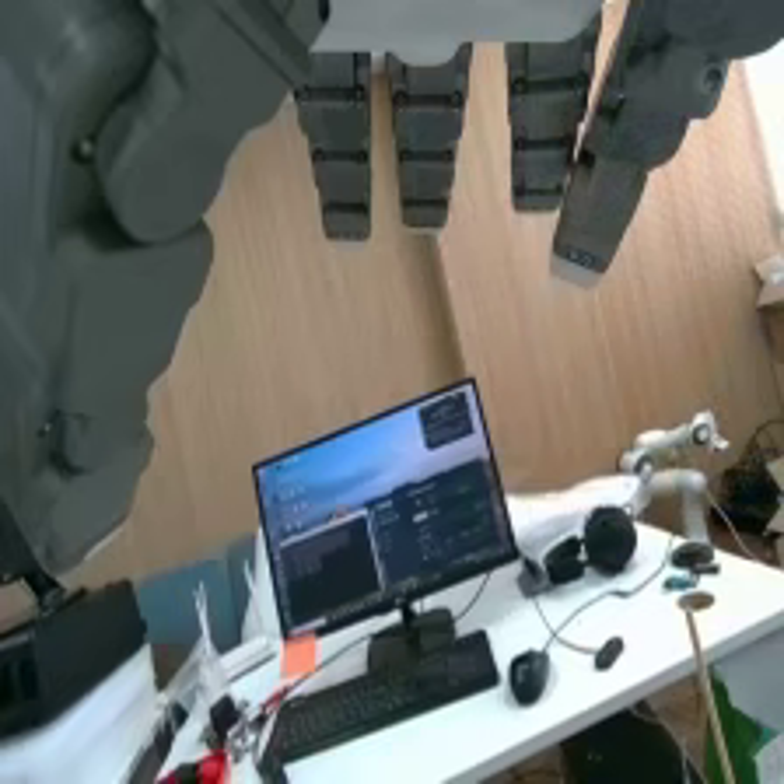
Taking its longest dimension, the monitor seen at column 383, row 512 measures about 52.7 centimetres.
